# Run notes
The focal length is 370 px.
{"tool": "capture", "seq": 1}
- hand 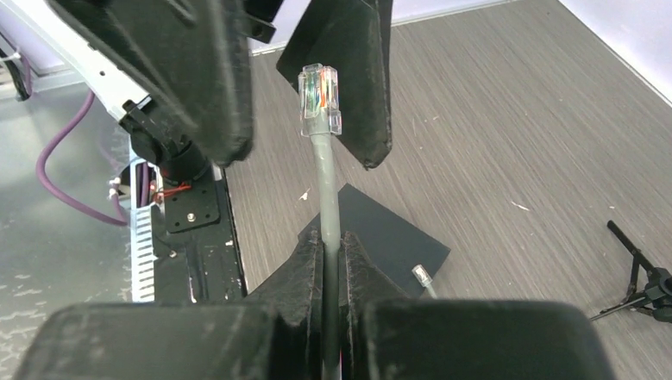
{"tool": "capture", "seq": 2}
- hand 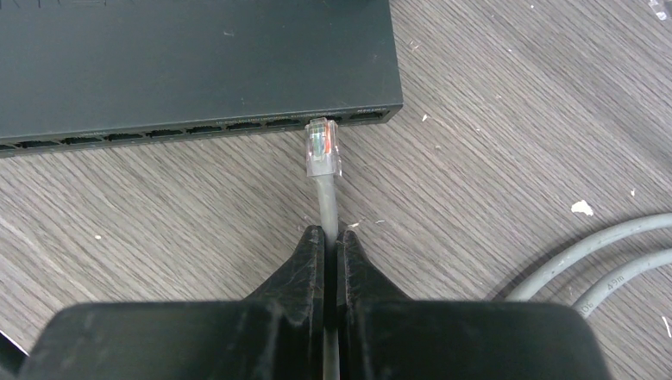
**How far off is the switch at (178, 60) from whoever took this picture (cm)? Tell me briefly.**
12.8 cm from the camera.

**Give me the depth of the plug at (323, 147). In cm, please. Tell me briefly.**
Looks like 12.8 cm.

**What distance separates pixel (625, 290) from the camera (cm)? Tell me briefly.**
About 16.3 cm from the camera.

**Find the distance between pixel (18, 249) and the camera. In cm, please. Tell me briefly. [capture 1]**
Around 48.2 cm.

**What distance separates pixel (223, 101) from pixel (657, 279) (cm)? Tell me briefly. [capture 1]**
~46.5 cm

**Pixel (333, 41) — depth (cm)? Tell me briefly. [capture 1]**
Depth: 15.8 cm.

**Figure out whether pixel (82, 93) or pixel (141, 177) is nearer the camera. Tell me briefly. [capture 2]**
Pixel (82, 93), by the look of it.

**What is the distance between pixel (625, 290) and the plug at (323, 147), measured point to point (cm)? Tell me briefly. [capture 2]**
Roughly 15.1 cm.

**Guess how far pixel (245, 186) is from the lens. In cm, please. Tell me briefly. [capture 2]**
Somewhere near 15.1 cm.

